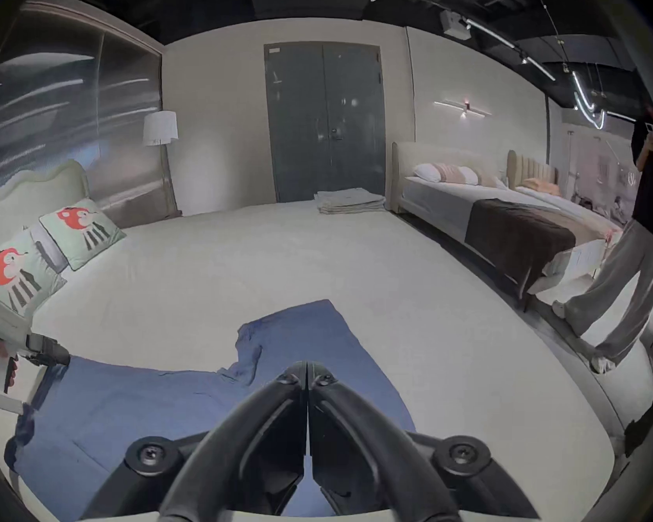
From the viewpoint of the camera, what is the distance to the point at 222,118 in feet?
6.988

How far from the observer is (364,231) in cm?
73.7

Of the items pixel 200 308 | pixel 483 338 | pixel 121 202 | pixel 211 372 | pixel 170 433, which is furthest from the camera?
pixel 121 202

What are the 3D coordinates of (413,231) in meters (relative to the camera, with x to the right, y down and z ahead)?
(0.300, -0.101, 0.727)

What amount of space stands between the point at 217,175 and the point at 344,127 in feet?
5.502

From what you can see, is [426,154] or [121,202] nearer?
[121,202]

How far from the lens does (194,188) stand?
2.418 metres

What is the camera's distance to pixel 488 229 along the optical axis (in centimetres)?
127.4

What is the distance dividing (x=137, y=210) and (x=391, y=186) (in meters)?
3.021

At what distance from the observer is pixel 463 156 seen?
2.529m

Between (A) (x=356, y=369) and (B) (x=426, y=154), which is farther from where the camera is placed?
(B) (x=426, y=154)

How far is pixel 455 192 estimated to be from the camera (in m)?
1.642

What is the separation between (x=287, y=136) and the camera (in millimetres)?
2388

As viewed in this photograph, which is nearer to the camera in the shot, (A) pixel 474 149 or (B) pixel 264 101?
(B) pixel 264 101

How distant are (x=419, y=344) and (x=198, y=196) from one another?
296.8 cm

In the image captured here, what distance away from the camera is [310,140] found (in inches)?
96.69

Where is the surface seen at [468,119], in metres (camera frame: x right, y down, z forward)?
(2.163, -2.116, 2.464)

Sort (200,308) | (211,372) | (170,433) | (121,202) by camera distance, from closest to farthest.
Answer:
(170,433) → (211,372) → (200,308) → (121,202)

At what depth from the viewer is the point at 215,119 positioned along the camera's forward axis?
2117 millimetres

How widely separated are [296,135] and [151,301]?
8.431ft

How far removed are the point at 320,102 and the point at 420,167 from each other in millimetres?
1427

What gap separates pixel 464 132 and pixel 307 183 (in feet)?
8.180

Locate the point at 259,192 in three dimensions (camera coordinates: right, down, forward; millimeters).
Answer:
(-827, -869, 2613)
